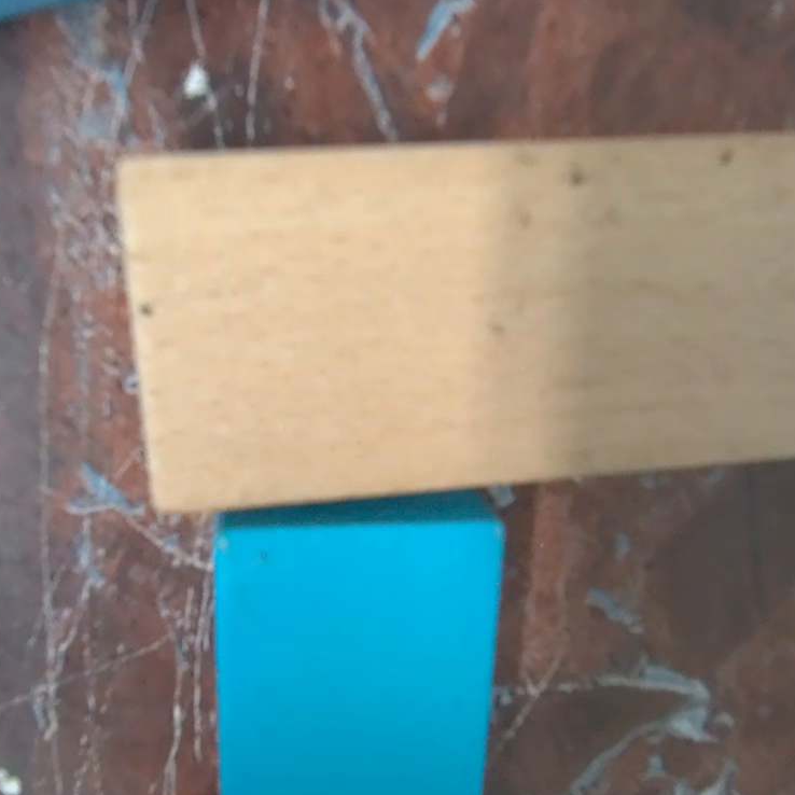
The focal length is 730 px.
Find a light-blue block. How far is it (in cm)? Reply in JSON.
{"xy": [359, 590], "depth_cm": 7.3}
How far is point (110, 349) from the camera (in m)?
0.077
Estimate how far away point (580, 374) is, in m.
0.070
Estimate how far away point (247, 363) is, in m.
0.065
